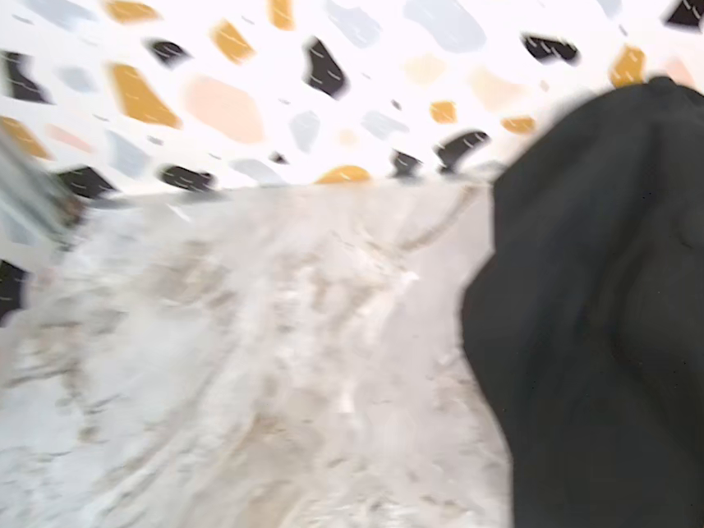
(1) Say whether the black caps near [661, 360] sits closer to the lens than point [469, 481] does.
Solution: yes
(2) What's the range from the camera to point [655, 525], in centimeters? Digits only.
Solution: 21.8
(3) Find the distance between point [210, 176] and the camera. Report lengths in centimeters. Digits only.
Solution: 55.6
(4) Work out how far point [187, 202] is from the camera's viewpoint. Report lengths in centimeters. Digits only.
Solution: 54.5
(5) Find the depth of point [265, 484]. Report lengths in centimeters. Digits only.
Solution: 34.5
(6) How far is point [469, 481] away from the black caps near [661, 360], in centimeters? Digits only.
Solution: 14.4
